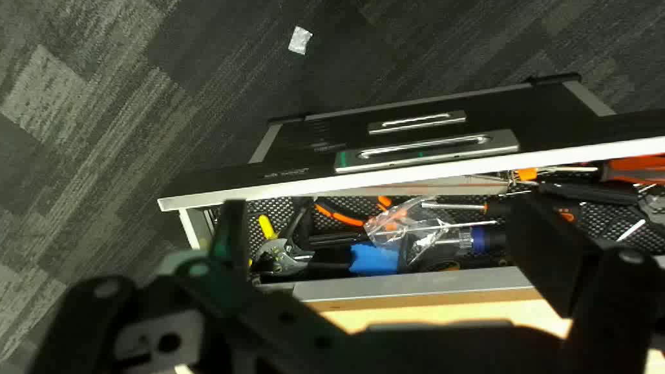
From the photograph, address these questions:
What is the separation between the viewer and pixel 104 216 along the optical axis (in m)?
1.681

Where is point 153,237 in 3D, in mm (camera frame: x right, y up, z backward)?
(-647, -182, -1686)

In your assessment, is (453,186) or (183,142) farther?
(183,142)

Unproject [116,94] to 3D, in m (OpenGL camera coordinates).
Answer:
(-0.683, 0.292, -1.484)

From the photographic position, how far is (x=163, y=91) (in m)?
1.456

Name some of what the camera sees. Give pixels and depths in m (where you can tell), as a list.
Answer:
- clear bag [401,228]
- tabletop [469,310]
- pulled-out drawer [288,189]: 0.624 m

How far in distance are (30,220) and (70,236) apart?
6.52 inches

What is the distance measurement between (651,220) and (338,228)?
1.371 feet

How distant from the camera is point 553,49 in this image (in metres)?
1.259

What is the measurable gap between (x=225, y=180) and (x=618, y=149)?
1.615 ft

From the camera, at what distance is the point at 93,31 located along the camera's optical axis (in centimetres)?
141.4

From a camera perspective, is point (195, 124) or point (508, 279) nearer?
point (508, 279)

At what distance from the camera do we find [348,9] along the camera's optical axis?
1289 mm

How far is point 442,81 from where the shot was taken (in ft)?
4.368

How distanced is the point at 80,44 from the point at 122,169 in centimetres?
41.0

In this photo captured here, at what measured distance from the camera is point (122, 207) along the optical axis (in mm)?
1651

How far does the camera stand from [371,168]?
61.1cm
